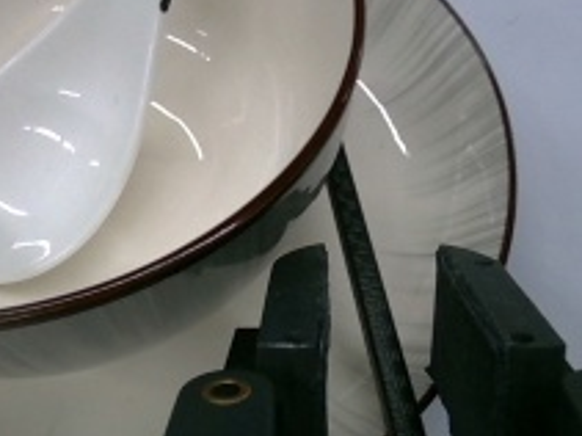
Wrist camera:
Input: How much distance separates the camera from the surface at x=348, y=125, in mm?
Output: The camera is 164 millimeters from the surface at x=348, y=125.
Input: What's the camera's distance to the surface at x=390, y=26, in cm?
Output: 16.5 centimeters from the camera.
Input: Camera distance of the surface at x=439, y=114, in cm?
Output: Looks like 15.5 centimeters.
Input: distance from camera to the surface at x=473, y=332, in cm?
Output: Around 7.7 centimeters.
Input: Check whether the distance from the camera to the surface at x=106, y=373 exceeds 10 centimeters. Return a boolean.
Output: true
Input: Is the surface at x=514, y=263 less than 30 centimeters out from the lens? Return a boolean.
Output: true
